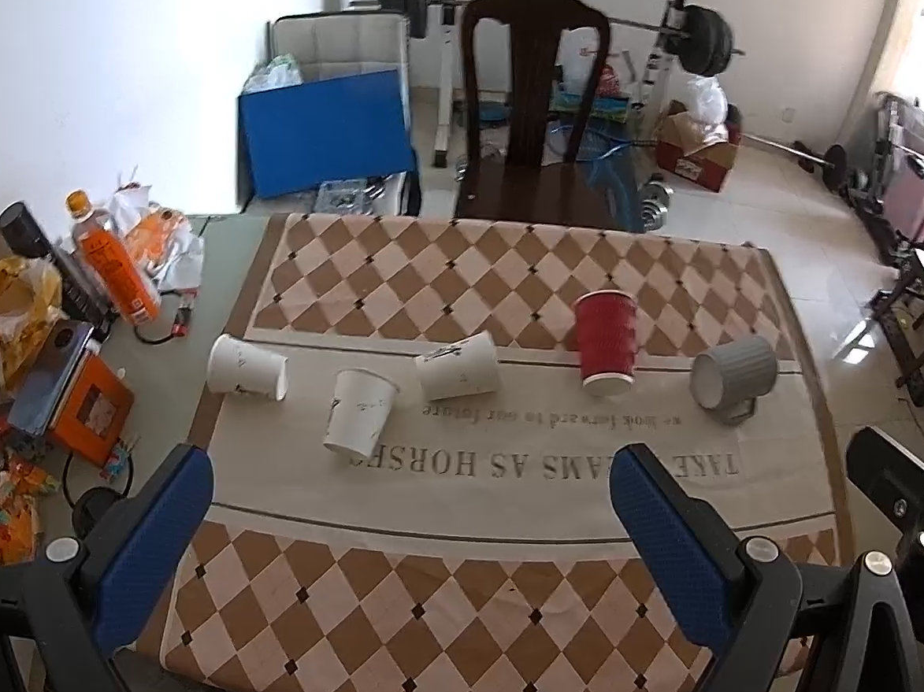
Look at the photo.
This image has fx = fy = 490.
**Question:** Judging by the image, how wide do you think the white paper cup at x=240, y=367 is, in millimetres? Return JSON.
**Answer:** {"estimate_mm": 61}

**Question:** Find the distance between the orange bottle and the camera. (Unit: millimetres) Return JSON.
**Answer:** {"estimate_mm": 608}

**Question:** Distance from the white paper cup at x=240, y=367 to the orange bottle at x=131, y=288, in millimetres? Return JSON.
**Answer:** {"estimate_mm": 224}

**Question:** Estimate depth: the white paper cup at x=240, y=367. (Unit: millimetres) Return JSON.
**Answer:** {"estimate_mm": 553}

